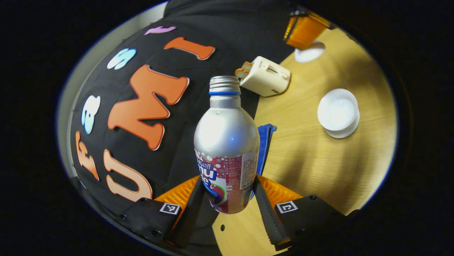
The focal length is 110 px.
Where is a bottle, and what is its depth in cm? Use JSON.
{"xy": [226, 136], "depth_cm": 8.1}
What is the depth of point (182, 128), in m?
0.391
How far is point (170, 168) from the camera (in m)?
0.364
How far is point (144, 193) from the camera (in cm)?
30.9
